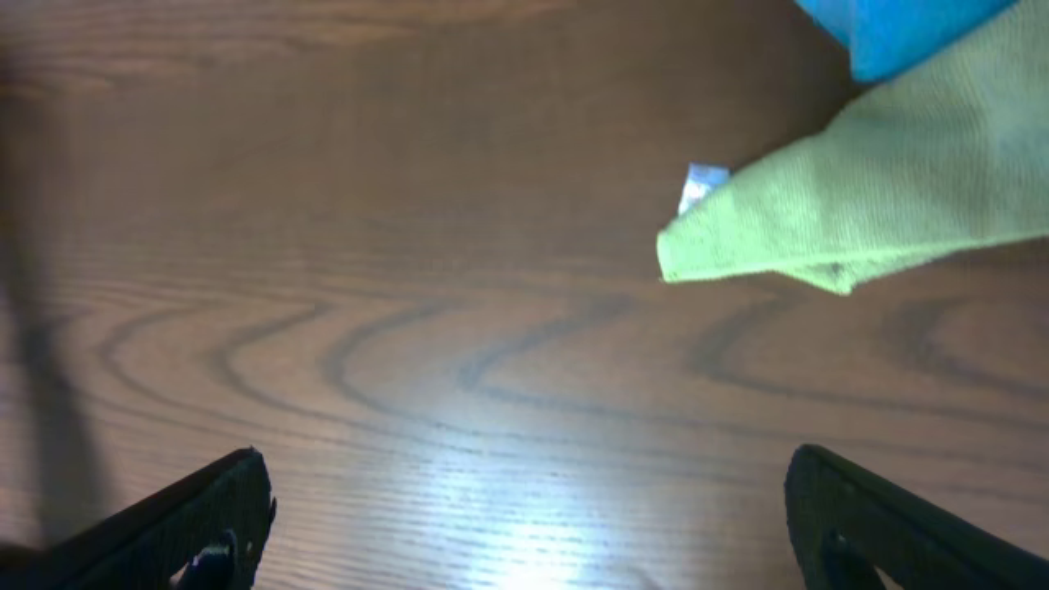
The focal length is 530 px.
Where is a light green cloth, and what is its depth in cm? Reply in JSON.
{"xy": [915, 186], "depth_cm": 22.9}
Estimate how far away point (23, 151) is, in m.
0.450
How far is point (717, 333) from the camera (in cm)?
28.9
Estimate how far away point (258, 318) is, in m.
0.373
